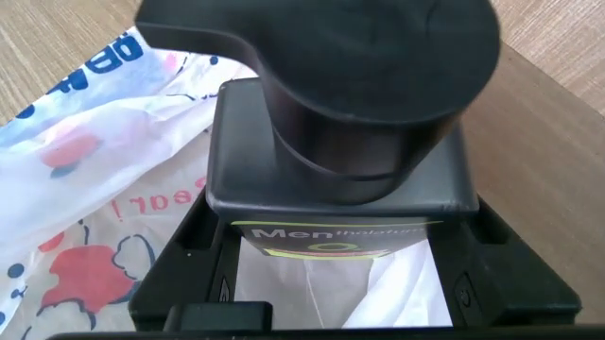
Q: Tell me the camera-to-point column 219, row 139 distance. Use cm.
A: Looks like 8.2 centimetres.
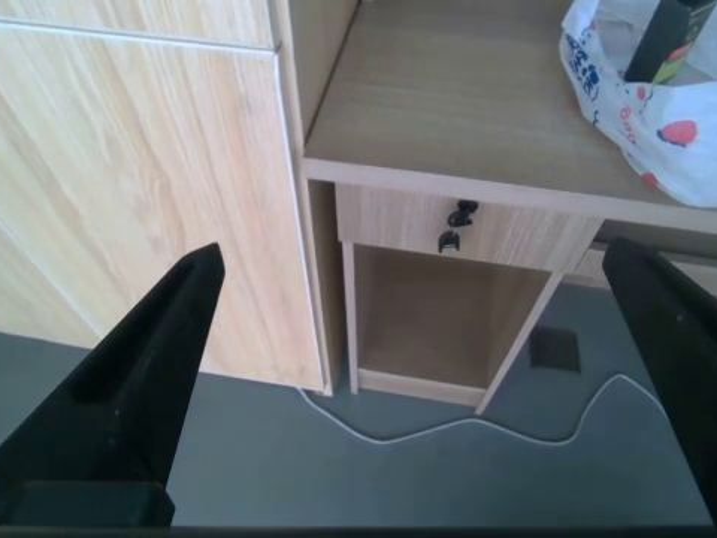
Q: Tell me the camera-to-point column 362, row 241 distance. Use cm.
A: Looks like 58.9 centimetres.
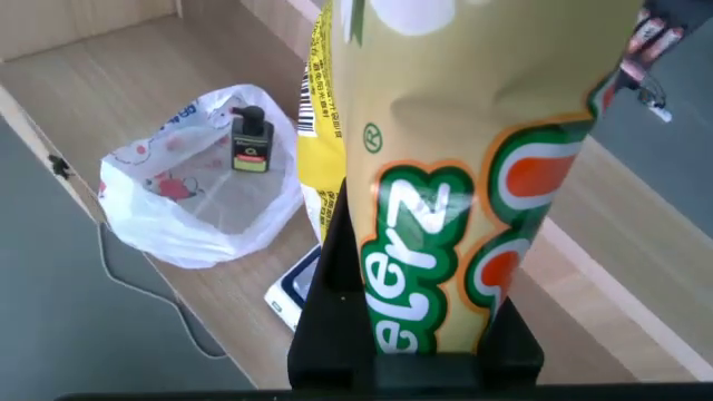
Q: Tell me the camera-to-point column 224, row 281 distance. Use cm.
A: Looks like 53.1 centimetres.
